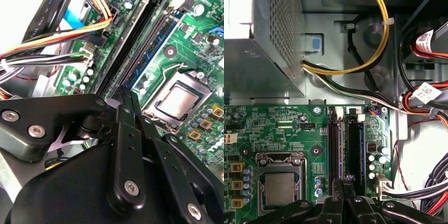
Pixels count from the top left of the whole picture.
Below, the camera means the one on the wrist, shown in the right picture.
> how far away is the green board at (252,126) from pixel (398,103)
Approx. 16.0 cm.
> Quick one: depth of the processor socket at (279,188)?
Approx. 18.7 cm.
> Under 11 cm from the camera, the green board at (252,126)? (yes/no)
No.
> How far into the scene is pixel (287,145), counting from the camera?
Approx. 19.6 cm.
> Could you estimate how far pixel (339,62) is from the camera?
Approx. 21.4 cm.
